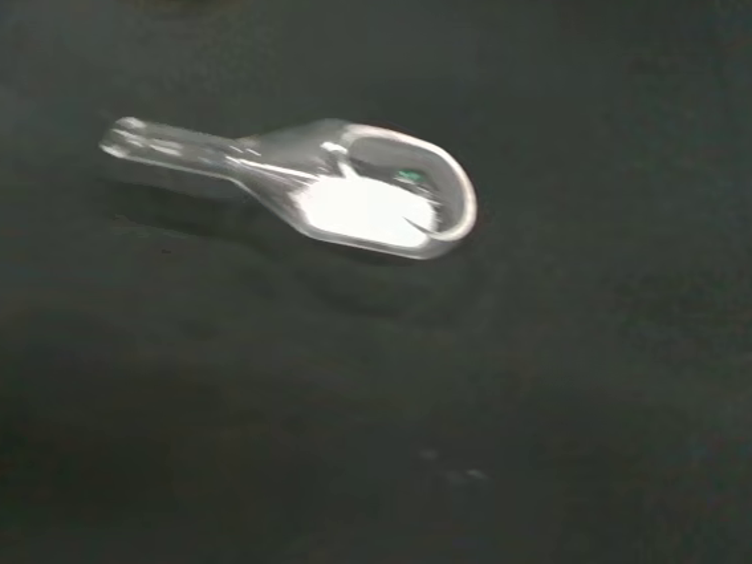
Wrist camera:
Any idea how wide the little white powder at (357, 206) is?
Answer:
2 cm
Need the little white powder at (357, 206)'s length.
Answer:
4 cm
